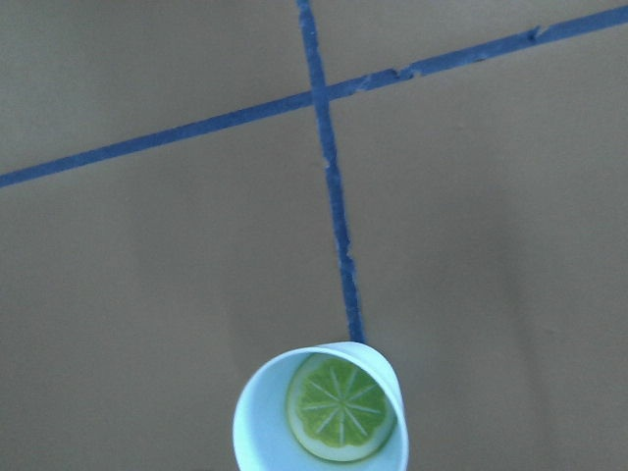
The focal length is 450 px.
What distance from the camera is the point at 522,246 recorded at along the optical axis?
0.836ft

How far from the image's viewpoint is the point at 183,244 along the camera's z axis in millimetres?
308

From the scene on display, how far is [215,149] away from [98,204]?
98 mm

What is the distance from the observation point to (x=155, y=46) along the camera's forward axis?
0.324 m

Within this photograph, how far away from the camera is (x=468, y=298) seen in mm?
260

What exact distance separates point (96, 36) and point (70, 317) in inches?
8.20

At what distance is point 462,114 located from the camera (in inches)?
10.55

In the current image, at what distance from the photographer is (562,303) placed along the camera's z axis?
0.248 meters

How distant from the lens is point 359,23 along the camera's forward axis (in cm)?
28.8

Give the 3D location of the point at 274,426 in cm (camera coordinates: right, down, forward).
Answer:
(-2.1, 9.9, 23.3)

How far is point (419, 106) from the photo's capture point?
0.275 meters

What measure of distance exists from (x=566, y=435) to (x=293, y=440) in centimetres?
14.6

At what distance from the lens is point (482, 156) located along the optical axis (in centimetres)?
26.3

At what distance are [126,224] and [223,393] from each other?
136 millimetres

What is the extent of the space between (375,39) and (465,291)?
16.4 centimetres

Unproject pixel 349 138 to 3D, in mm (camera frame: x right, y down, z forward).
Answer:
(22, -60, 284)

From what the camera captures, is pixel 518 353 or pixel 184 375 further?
pixel 184 375

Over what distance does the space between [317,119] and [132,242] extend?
15.4 centimetres

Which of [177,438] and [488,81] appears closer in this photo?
[488,81]

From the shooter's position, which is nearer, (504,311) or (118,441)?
(504,311)

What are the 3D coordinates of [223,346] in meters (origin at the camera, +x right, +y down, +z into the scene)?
(-0.060, 0.074, 0.296)
